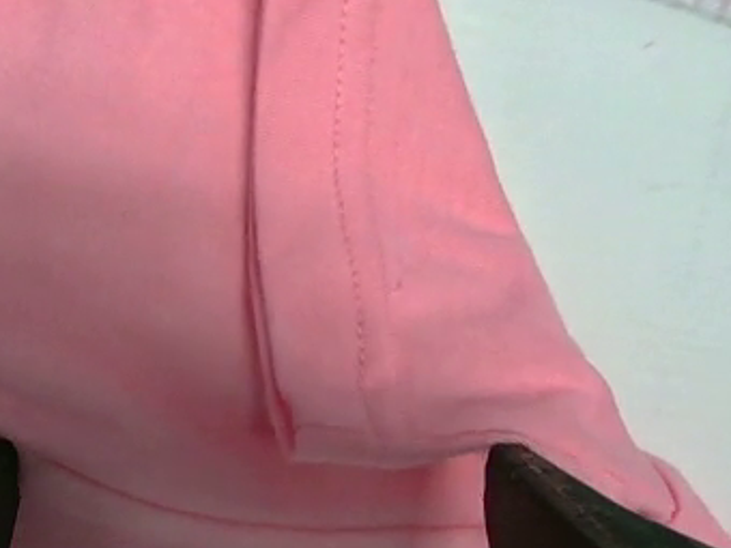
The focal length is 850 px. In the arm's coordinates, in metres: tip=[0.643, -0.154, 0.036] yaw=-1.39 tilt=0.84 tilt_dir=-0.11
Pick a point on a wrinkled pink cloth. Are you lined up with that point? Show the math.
Wrinkled pink cloth: pixel (104, 175)
Going straight down, the gripper lands at: (241, 456)
Error right in the picture ≈ -0.024 m
Error up in the picture ≈ 0.049 m
Picture right, in the arm's axes = (cos(yaw), sin(yaw)) = (cos(-1.39), sin(-1.39)) = (0.180, -0.984)
Picture up, in the arm's axes = (-sin(yaw), cos(yaw)) = (0.984, 0.180)
Move = error right × picture right + error up × picture up = -0.024 × (0.180, -0.984) + 0.049 × (0.984, 0.180) = (0.044, 0.032) m
New position = tip + move = (0.643, -0.154) + (0.044, 0.032) = (0.687, -0.122) m
Distance to move = √(0.044² + 0.032²) = 0.054 m
Lined up (within 0.02 m)? 0.054 ≥ 0.02, so no
